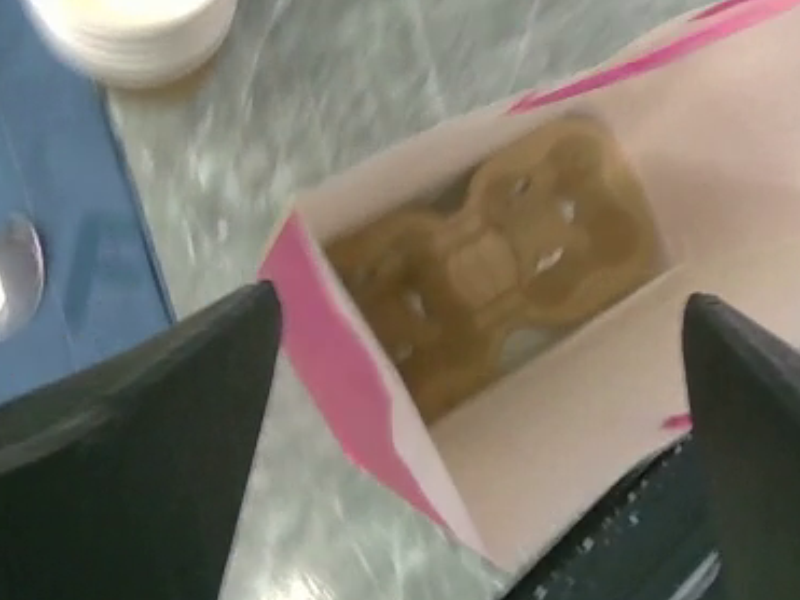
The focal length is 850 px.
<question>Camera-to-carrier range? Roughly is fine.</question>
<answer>452 mm.</answer>
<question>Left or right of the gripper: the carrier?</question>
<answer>Left.</answer>
